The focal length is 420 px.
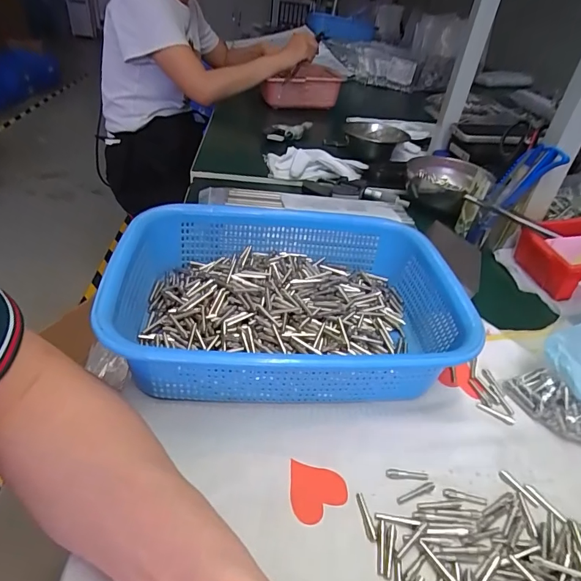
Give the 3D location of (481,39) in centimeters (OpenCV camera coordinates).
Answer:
(27.0, -35.6, 58.9)

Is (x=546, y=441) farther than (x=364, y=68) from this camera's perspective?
No

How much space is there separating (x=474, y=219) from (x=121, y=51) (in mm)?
807

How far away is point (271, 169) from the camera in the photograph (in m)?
0.688

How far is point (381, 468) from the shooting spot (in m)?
0.292

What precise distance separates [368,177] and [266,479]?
53.4cm

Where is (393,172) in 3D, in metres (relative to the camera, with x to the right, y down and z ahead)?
(0.172, -0.197, 0.691)

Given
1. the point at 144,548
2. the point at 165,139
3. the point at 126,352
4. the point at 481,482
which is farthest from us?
the point at 165,139

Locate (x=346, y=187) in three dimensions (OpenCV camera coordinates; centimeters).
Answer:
(8.4, -15.4, 62.0)

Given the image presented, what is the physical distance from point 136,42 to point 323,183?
55.9cm

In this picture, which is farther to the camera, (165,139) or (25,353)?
(165,139)

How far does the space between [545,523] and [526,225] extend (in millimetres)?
353

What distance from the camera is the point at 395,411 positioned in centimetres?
33.0

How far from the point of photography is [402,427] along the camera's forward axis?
0.320 m

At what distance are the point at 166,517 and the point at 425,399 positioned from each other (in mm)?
222

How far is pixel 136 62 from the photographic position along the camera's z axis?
0.932 m

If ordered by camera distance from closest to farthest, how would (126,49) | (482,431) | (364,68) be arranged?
(482,431) < (126,49) < (364,68)

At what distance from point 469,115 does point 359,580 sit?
42.36 inches

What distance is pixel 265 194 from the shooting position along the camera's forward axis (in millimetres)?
592

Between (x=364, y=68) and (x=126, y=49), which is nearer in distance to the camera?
(x=126, y=49)

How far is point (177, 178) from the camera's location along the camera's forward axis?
99.7cm

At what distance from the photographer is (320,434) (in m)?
0.307

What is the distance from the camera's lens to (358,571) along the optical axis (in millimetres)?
241
